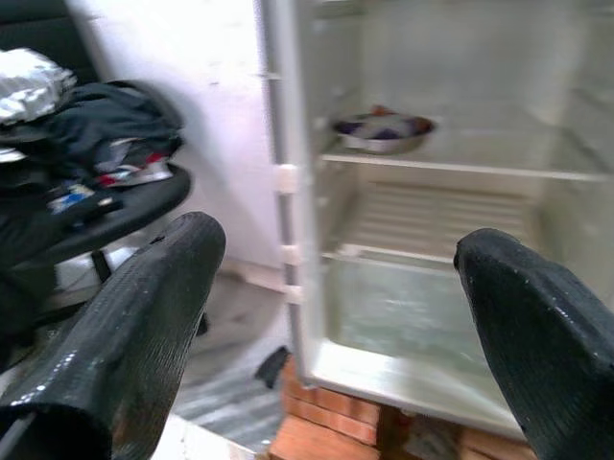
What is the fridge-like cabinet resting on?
It is resting on reddish bricks.
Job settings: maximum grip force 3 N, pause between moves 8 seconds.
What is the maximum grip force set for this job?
The maximum grip force is set to 3 N.
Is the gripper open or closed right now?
It's open.
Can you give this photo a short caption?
Gripper facing a nearly empty open fridge
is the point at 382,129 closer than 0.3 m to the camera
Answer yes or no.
No.
